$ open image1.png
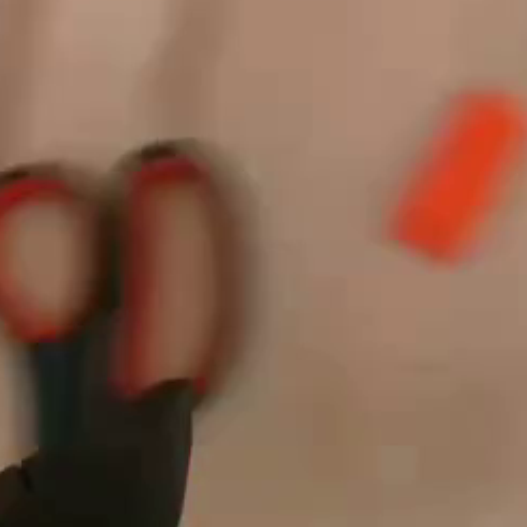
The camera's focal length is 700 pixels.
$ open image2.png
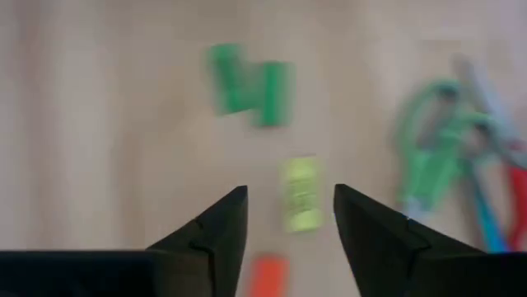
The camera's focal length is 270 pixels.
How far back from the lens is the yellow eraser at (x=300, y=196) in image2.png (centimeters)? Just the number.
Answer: 18.8
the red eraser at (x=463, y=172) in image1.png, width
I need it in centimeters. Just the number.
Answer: 2.4
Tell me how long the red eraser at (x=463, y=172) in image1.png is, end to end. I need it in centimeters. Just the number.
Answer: 5.0
